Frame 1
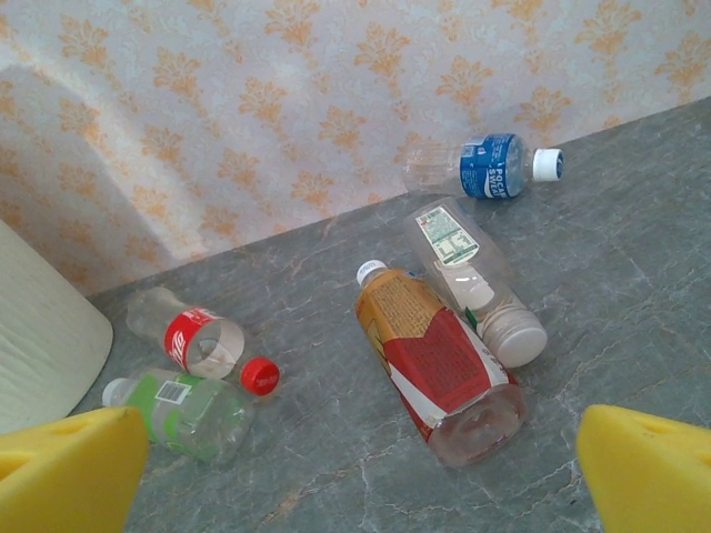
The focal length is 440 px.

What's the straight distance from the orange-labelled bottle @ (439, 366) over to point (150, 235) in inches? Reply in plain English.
Around 20.0 inches.
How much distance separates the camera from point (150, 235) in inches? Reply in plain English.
24.5 inches.
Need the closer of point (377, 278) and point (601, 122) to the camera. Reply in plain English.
Point (377, 278) sits closer.
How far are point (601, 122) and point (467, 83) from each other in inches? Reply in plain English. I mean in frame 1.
6.3 inches or so.
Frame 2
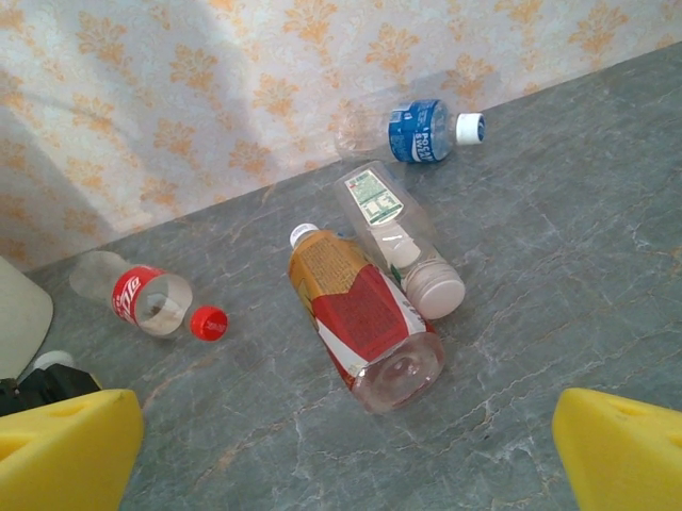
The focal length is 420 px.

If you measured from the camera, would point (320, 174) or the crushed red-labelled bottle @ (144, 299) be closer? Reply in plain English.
The crushed red-labelled bottle @ (144, 299) is in front.
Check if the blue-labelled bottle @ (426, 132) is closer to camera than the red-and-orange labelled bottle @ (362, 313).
no
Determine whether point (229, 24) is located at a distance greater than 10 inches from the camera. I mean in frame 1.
yes
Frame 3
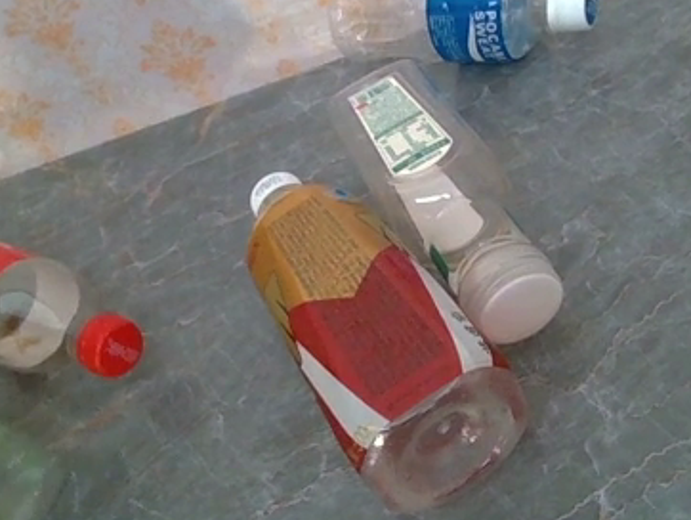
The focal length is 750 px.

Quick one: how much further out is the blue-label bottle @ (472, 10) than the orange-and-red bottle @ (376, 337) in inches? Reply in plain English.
By about 5.4 inches.
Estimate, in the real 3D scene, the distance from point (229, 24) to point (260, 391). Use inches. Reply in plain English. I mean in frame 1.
That's roughly 14.0 inches.
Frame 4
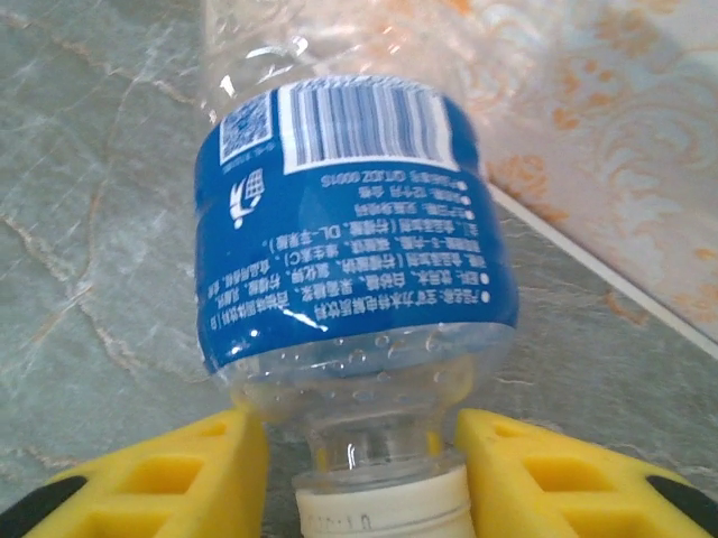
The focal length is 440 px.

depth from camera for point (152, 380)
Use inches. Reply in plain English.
4.5 inches or so.
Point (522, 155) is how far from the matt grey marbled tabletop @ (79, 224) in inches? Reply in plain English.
Best guess: 5.5 inches.
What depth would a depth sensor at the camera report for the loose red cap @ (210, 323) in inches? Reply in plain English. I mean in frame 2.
About 14.4 inches.
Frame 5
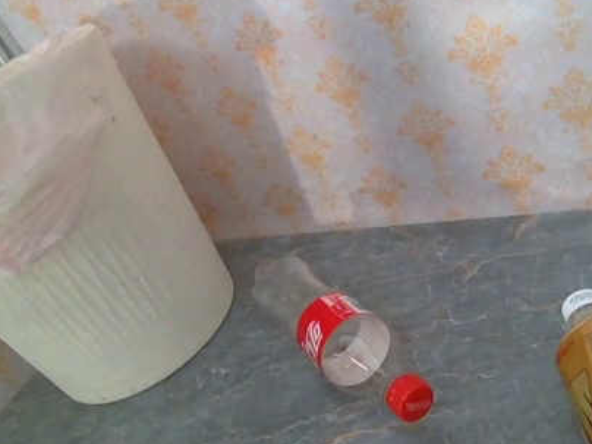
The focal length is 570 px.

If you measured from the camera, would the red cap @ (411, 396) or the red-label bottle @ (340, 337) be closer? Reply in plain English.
The red cap, it seems.
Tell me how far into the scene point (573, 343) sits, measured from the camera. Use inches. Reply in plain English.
12.6 inches, roughly.
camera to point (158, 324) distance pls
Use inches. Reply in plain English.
Maybe 21.8 inches.
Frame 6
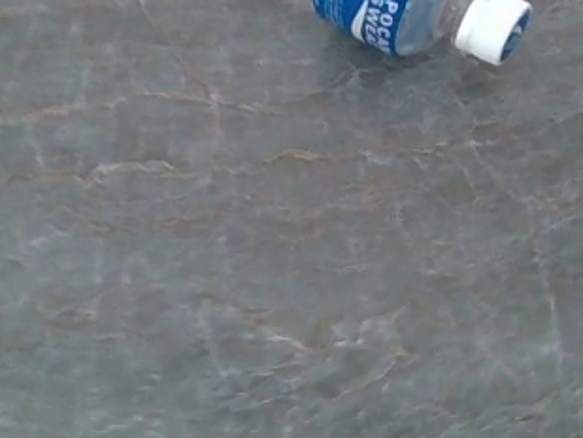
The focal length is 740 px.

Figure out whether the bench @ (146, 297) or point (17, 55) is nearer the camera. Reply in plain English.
The bench @ (146, 297) is in front.
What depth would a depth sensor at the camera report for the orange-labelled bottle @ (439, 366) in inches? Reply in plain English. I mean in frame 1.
10.6 inches.
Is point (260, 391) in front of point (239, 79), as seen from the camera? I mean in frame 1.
yes
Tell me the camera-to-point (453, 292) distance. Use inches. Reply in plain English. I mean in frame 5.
Depth: 19.4 inches.
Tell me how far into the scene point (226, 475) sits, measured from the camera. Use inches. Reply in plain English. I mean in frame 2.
11.9 inches from the camera.
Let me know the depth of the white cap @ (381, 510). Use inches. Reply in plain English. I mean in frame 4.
The white cap @ (381, 510) sits about 2.6 inches away.
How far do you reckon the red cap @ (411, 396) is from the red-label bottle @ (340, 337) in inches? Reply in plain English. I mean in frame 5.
Approximately 3.0 inches.
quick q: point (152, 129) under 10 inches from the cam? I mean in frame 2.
no
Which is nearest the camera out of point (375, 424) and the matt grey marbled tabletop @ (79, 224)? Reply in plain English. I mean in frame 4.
Looks like point (375, 424).
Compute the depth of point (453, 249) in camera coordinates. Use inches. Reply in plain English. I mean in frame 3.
Point (453, 249) sits about 12.5 inches away.
